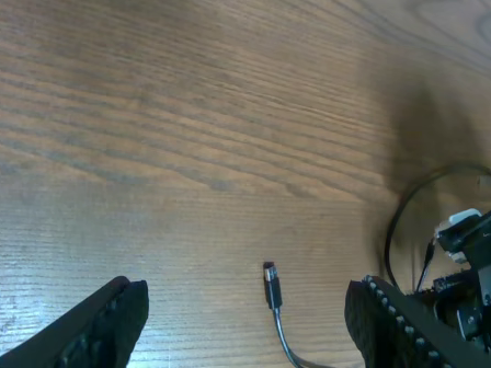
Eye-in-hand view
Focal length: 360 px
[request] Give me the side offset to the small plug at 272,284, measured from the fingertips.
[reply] Close to 2.3 cm right.
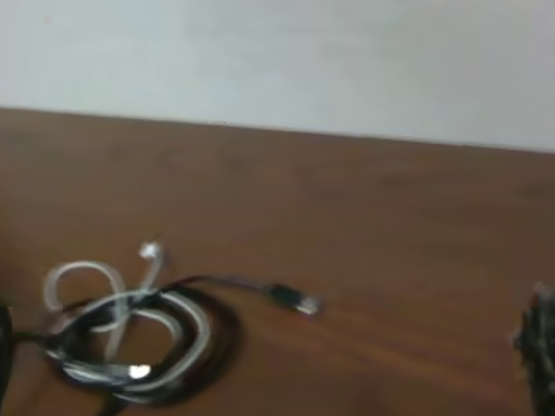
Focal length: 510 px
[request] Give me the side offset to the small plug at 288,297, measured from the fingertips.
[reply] Close to 2.3 cm right.
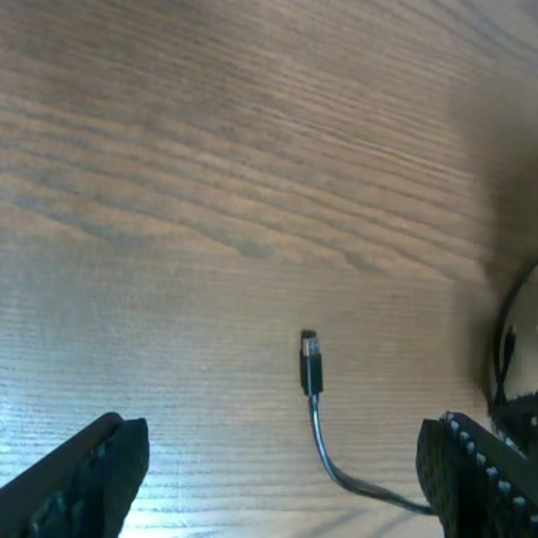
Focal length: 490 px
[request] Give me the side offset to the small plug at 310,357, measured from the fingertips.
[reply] Close to 1.7 cm right.
